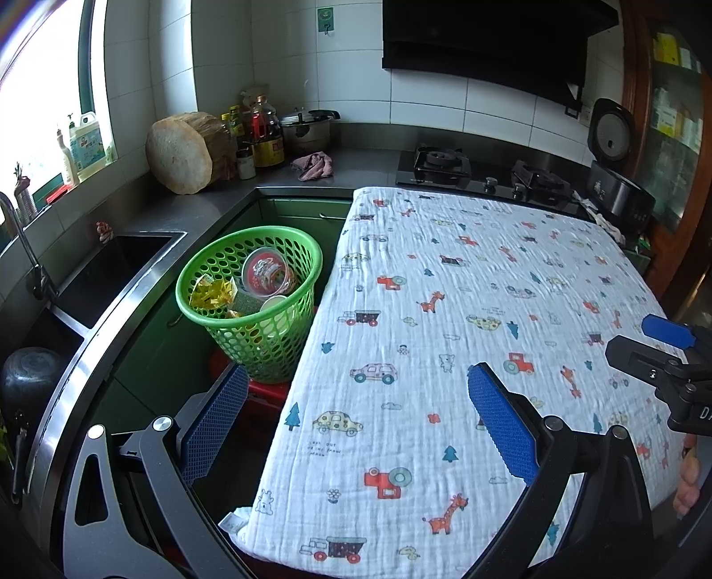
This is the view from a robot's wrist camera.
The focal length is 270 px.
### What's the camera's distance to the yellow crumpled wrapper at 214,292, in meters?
0.413 meters

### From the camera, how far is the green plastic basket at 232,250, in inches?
21.1 inches

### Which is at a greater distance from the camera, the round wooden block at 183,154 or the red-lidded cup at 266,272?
the round wooden block

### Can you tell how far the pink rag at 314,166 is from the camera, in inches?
33.1 inches

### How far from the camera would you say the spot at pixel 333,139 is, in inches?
44.3 inches

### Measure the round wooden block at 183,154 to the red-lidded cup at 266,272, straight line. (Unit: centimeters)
62.0 centimeters

